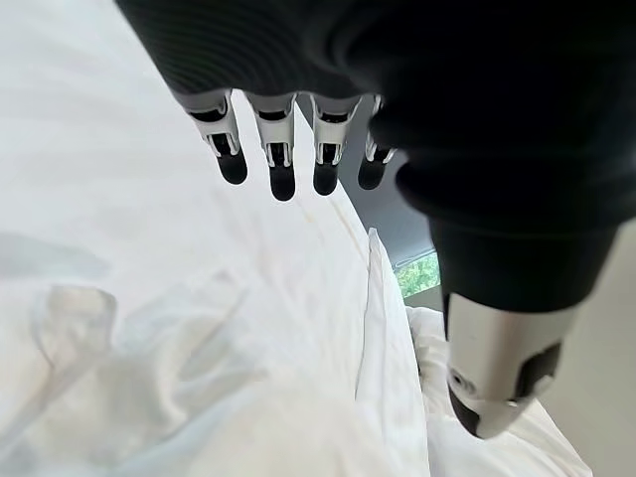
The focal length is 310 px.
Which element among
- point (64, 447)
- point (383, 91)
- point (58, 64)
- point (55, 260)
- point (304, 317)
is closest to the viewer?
point (383, 91)

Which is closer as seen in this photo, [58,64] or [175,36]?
[175,36]

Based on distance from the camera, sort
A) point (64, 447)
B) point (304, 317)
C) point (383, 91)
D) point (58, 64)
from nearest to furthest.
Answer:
point (383, 91) → point (64, 447) → point (58, 64) → point (304, 317)

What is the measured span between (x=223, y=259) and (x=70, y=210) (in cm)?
11.8

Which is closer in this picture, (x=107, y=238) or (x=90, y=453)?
(x=90, y=453)

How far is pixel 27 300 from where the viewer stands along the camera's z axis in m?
0.14

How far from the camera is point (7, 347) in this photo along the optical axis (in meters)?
0.12

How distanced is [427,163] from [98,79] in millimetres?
282

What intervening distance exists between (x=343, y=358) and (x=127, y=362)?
0.29 meters

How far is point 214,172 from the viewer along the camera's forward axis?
0.32 metres

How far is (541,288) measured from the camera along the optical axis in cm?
6.2

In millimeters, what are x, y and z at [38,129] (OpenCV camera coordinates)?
(-161, -71, 174)

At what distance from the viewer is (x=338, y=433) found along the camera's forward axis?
0.31m

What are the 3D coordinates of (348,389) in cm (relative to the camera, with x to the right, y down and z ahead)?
(3.0, 16.5, 38.1)

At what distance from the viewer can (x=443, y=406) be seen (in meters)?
0.64

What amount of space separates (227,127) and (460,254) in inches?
4.37

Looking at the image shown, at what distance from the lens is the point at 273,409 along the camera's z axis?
0.25 meters

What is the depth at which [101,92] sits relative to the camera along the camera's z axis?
0.23 metres

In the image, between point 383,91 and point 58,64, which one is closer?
point 383,91

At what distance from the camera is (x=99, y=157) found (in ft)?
0.67

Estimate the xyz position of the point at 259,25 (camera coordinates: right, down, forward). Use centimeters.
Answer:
(-1.3, -4.6, 6.2)

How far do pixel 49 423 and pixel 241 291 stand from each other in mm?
162

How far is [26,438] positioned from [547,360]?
0.581ft
